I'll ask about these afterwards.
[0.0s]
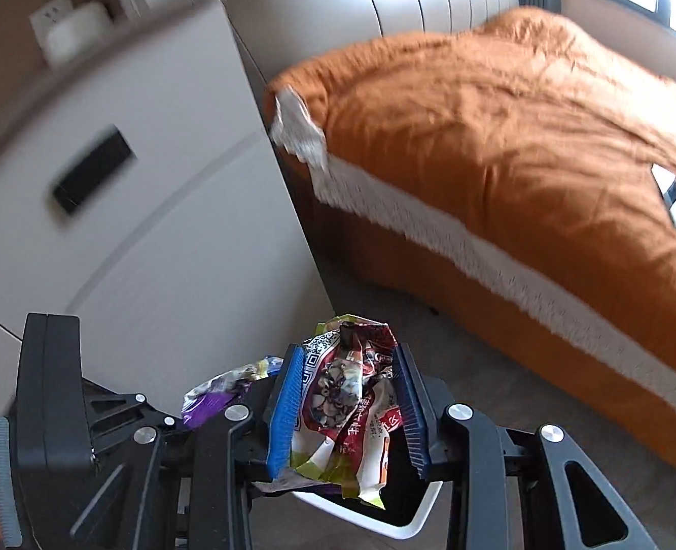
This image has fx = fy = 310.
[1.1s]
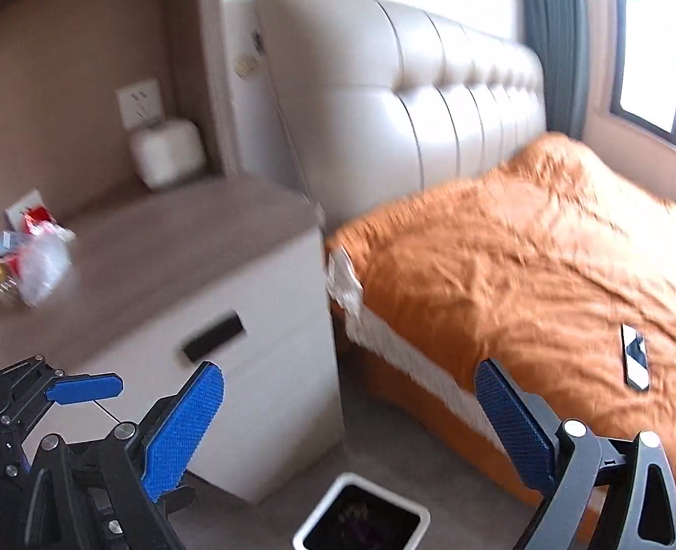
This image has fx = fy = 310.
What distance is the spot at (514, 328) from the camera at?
It's about 20.1 in away.
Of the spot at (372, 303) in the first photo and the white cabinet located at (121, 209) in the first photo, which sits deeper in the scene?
The spot at (372, 303) in the first photo.
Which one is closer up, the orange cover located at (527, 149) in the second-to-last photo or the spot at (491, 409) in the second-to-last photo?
The orange cover located at (527, 149) in the second-to-last photo.
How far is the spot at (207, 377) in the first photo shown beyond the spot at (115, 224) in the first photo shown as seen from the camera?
7.5 in farther.
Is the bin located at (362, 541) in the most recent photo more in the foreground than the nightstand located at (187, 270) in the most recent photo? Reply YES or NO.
NO
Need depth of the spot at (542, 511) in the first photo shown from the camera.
About 1.7 in.
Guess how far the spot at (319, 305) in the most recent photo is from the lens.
I'd estimate 17.0 in.
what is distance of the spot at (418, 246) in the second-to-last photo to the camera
I'd say 20.3 in.
